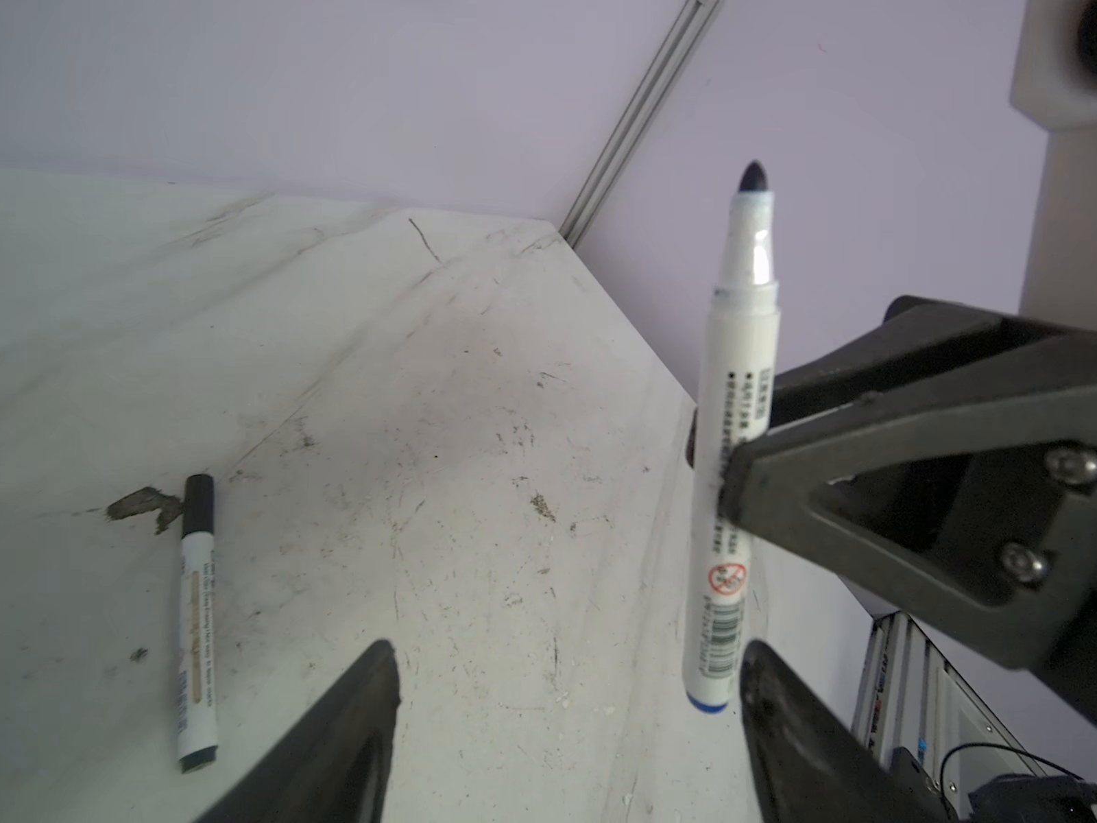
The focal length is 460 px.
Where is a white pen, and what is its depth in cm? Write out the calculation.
Location: (734, 389)
Endpoints: (697, 707), (761, 167)
Size in the image = √((761 − 697)² + (707 − 167)²) = 544 px
Physical size ≈ 11.5 cm
Distance = focal length × physical size ÷ size in the image = 460 × 11.5 ÷ 544 = 9.7 cm
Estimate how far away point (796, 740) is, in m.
0.073
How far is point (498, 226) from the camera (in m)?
0.656
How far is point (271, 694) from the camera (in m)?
0.237
